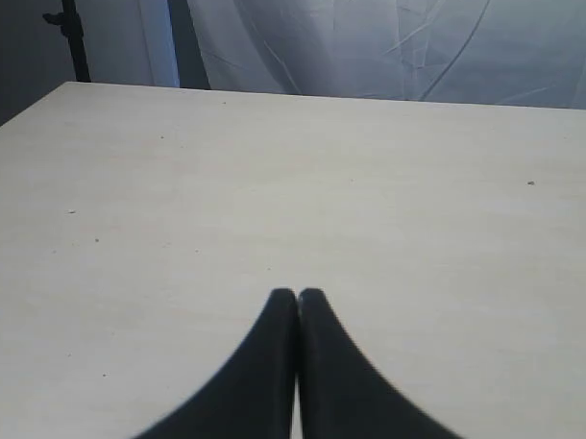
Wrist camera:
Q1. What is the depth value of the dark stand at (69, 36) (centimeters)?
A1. About 74.5 cm.

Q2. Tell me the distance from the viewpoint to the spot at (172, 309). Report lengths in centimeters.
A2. About 35.2 cm.

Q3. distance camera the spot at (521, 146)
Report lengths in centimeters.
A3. About 55.6 cm.

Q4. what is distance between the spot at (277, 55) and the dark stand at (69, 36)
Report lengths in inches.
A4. About 13.5 in.

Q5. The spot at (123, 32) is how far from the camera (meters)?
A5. About 1.016 m.

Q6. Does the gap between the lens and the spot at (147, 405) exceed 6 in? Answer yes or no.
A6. Yes.

